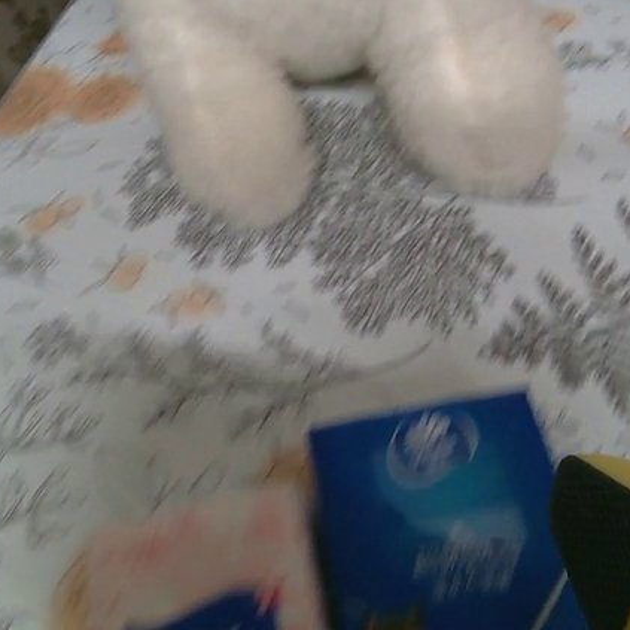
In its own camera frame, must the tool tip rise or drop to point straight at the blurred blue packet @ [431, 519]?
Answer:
Down
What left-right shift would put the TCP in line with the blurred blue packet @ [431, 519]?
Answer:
3.4 centimetres right
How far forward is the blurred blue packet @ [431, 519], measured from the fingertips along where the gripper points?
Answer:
Roughly 1.7 centimetres
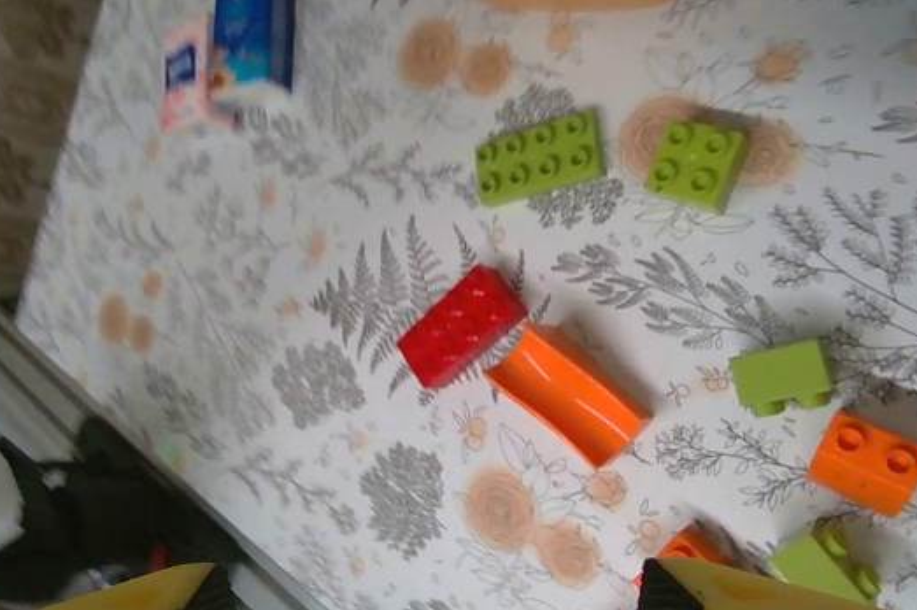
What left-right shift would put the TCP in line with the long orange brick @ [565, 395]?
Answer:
6.1 centimetres right
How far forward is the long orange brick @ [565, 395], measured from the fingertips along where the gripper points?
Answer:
Roughly 19.7 centimetres
